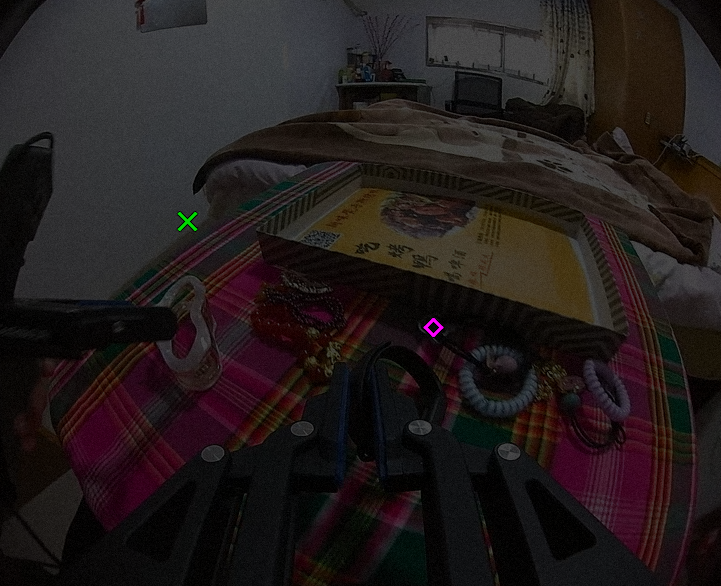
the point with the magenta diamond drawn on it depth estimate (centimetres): 19.2
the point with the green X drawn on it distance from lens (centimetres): 132.3
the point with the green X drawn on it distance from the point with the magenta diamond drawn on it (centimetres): 155.3
